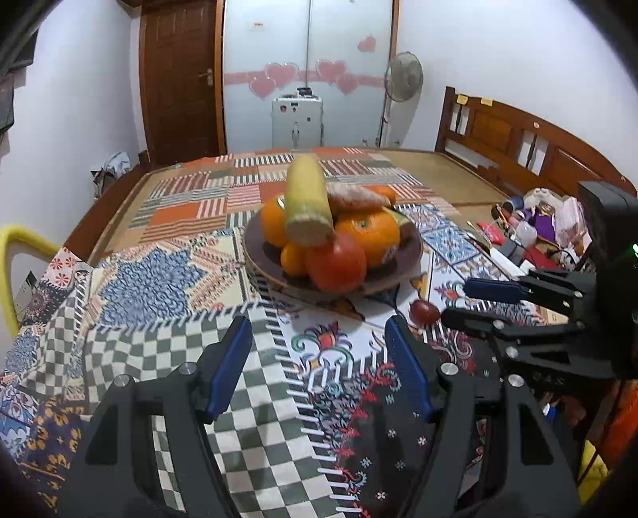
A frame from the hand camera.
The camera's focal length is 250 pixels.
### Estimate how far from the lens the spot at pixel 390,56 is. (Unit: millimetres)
1619 millimetres

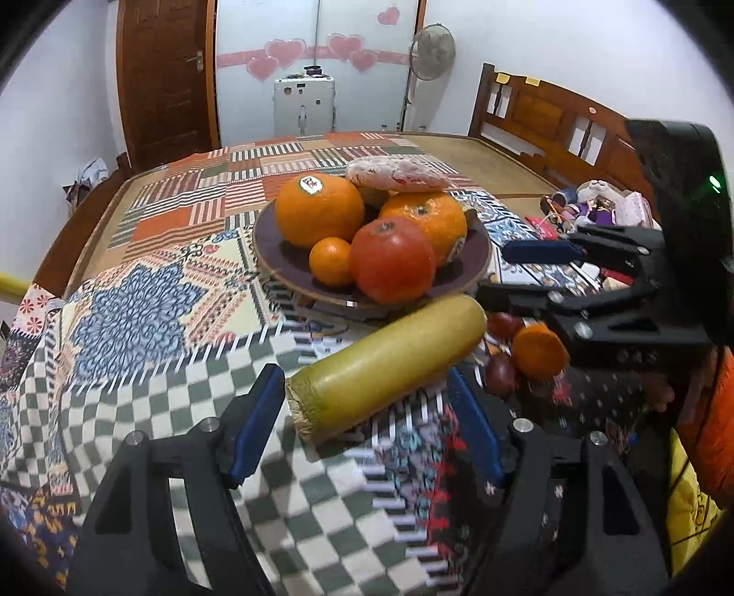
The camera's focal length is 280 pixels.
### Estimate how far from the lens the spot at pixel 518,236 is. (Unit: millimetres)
279 millimetres

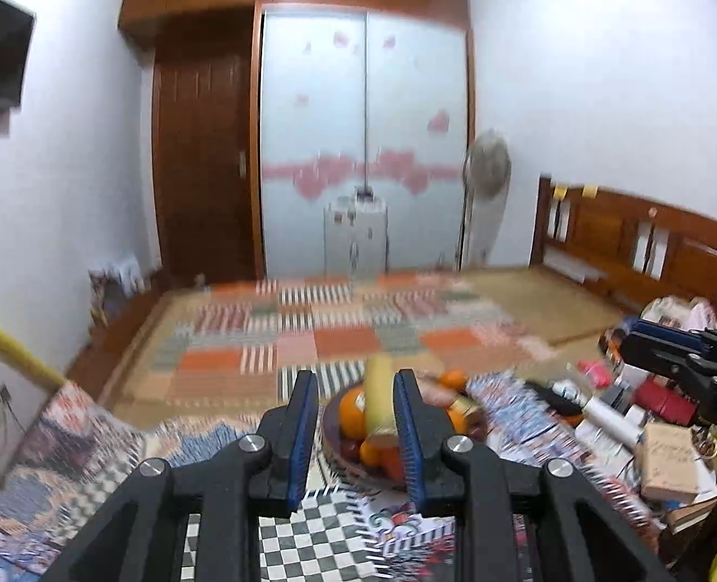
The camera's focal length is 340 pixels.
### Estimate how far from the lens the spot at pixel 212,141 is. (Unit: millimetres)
2325 millimetres

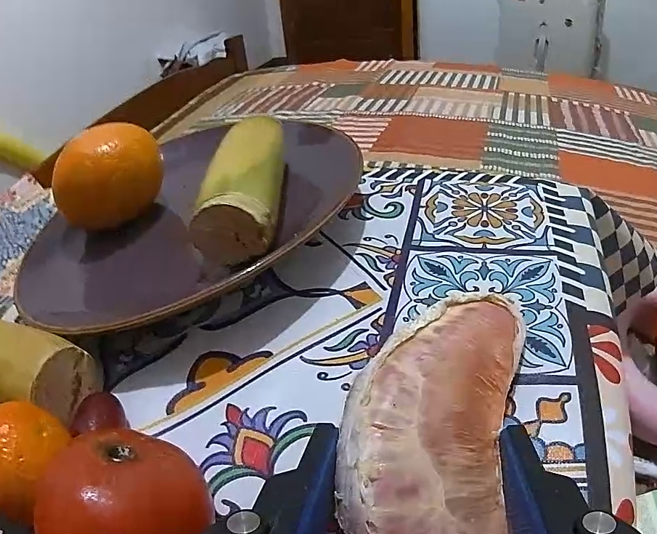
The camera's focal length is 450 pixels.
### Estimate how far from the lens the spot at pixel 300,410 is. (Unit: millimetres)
139 millimetres

